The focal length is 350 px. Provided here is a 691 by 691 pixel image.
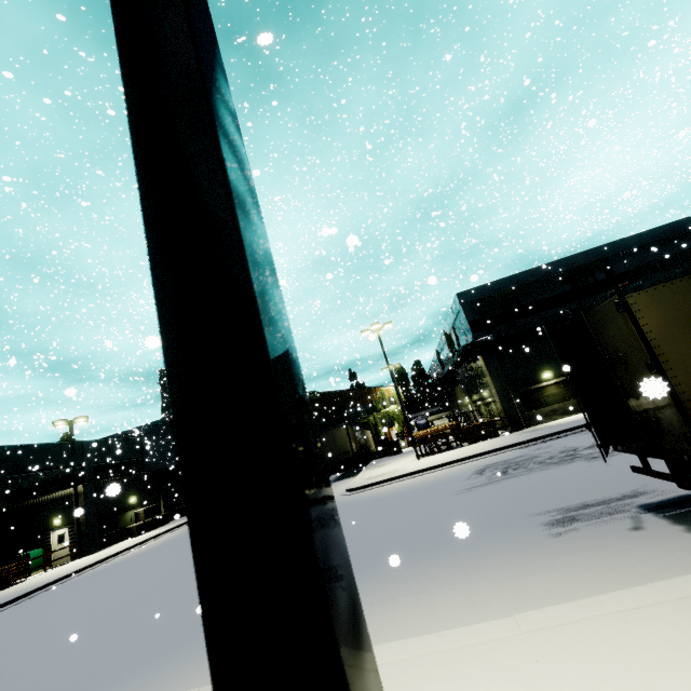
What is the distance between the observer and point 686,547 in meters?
5.14

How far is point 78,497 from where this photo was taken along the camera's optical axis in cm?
2538

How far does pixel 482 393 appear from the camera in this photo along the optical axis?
3034 cm

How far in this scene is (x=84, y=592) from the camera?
47.1 feet

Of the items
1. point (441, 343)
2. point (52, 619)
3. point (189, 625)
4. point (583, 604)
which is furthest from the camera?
point (441, 343)

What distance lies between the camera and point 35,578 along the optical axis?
21188 millimetres

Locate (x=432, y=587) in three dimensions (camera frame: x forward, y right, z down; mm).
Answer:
(6164, 1551, 4324)

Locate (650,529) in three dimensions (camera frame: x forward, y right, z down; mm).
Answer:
(5965, 5266, 3178)

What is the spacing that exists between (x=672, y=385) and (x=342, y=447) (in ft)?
82.3

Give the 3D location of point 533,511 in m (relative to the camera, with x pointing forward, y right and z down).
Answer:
(8.48, 4.62, 4.07)

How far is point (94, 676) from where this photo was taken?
661cm

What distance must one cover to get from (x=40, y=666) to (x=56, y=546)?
23.9 m

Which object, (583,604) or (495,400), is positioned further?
(495,400)

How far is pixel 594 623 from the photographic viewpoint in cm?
378

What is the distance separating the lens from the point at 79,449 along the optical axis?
35.2 m

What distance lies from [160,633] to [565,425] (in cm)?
2027

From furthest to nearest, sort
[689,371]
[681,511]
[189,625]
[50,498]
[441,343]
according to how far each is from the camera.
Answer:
[441,343] > [50,498] > [189,625] > [681,511] > [689,371]

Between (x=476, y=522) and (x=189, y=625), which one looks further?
(x=476, y=522)

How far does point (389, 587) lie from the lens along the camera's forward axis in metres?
6.67

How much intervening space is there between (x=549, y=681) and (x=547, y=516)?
5485 mm

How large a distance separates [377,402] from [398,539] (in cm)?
3455

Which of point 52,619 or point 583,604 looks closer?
point 583,604

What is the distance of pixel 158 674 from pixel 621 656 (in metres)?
7.05
